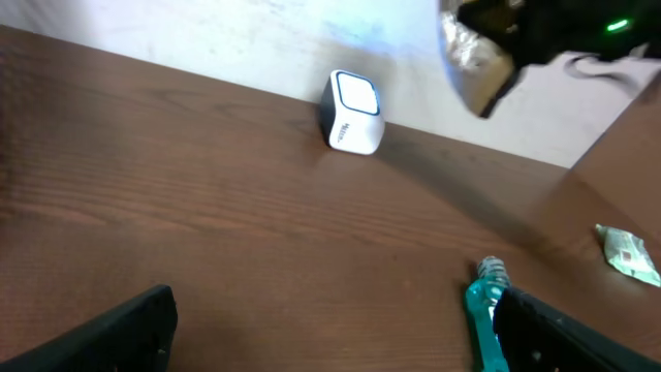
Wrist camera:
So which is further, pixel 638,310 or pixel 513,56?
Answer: Pixel 638,310
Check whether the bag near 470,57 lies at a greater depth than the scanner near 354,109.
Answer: No
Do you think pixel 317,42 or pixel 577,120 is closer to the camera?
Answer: Pixel 317,42
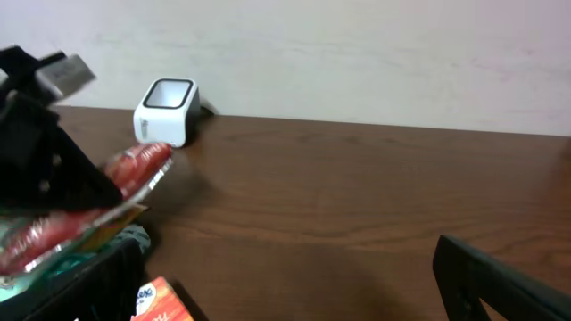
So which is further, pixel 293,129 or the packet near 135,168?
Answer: Pixel 293,129
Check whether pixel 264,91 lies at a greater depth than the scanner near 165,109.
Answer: Yes
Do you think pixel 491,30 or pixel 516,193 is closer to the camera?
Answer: Pixel 516,193
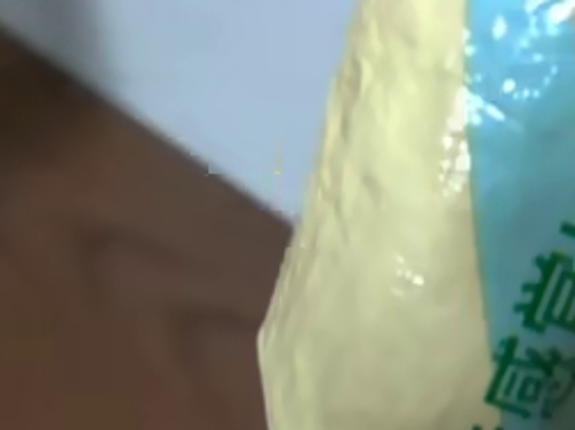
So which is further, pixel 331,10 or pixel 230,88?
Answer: Pixel 230,88
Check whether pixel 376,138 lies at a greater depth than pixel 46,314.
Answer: No
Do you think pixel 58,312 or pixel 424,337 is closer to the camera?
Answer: Pixel 424,337
